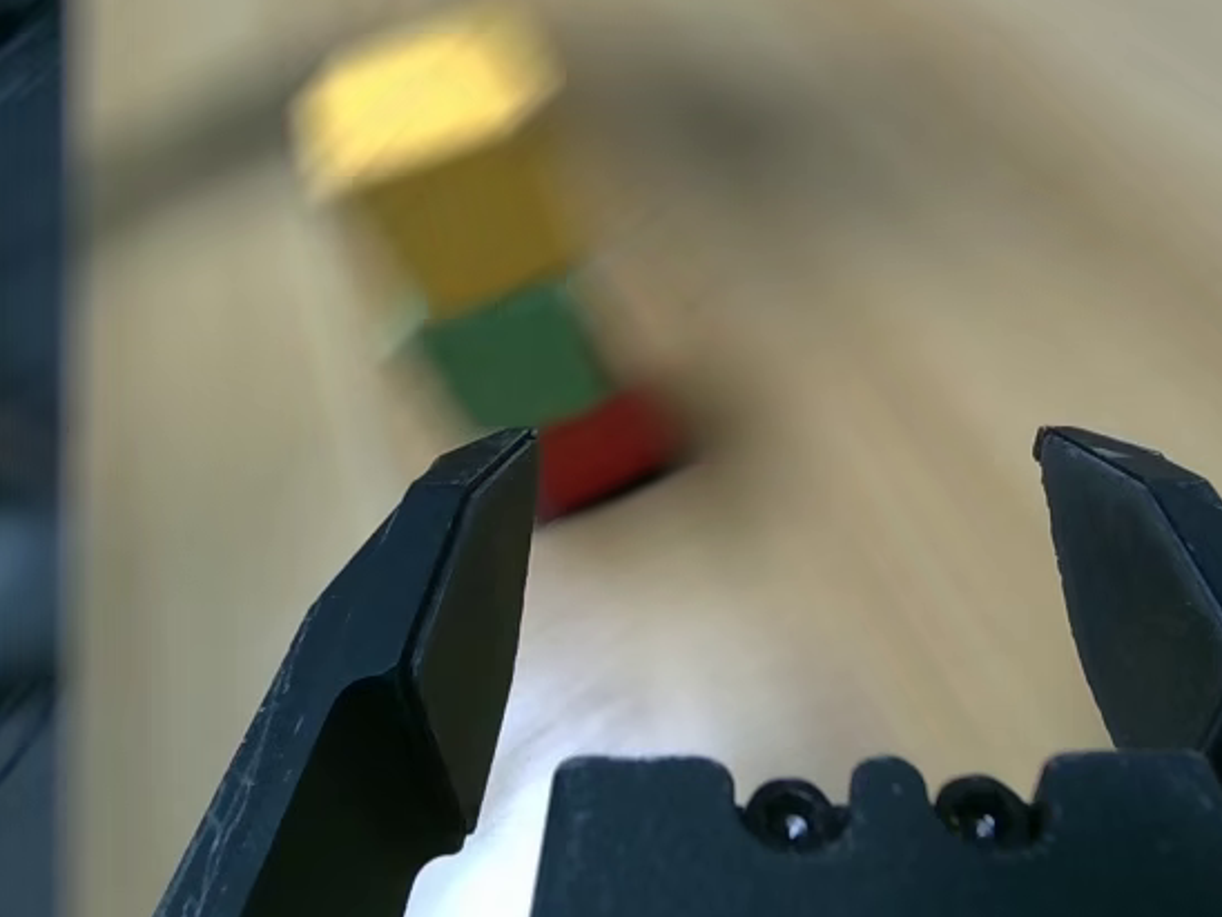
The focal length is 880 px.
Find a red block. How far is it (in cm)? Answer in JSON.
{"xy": [603, 449], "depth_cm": 22.8}
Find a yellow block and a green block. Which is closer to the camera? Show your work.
Yellow block: at (424, 130), depth ≈ 15.7 cm
Green block: at (518, 360), depth ≈ 19.7 cm
Depths: 15.7 < 19.7
Closer: yellow block
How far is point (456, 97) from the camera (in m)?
0.161
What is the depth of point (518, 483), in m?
0.120
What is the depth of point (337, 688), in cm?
7.9
